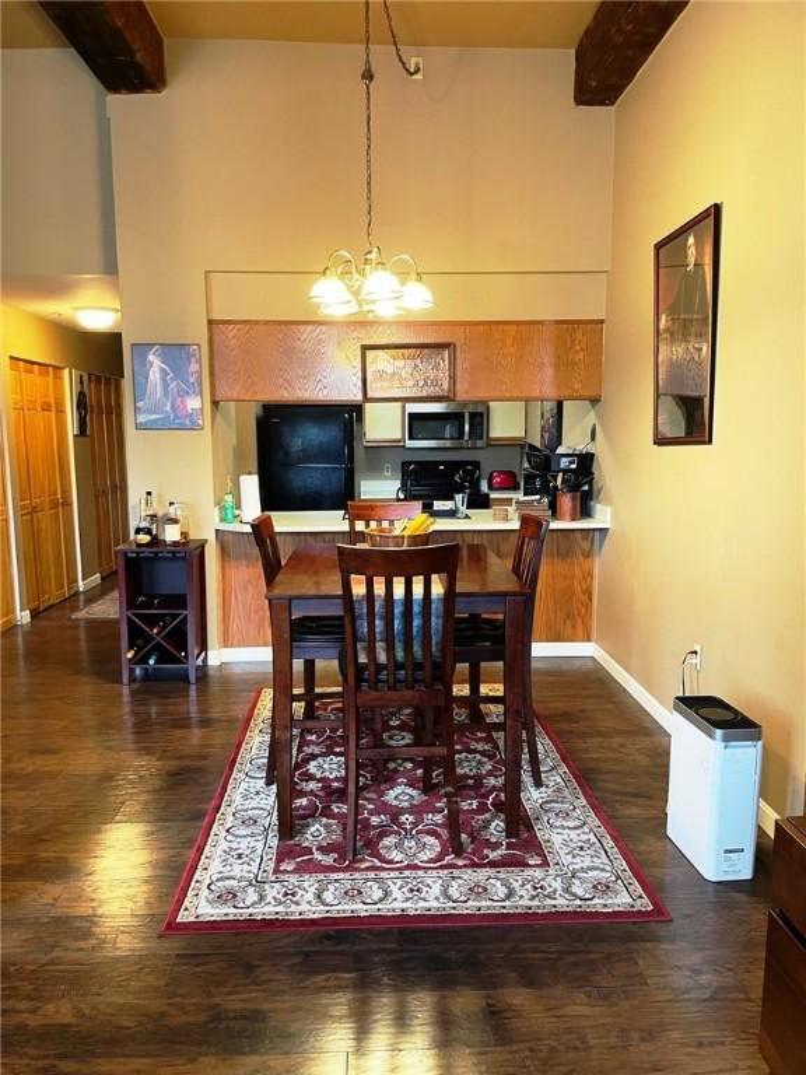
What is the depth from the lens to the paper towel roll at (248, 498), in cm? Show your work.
Edge pixels: (248, 474), (250, 523)
Real size across the line of sight ≈ 30.6 cm
Size in the image = √((250 - 248)² + (523 - 474)²) = 49 px
Focal length ≈ 700 px
Depth = focal length × real size / size in the image = 700 × 30.6 / 49 = 437.1 cm
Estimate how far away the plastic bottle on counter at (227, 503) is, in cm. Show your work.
Edge pixels: (228, 478), (227, 523)
Real size across the line of sight ≈ 28.1 cm
Size in the image = √((228 - 227)² + (523 - 478)²) = 45 px
Depth = focal length × real size / size in the image = 700 × 28.1 / 45 = 437.1 cm
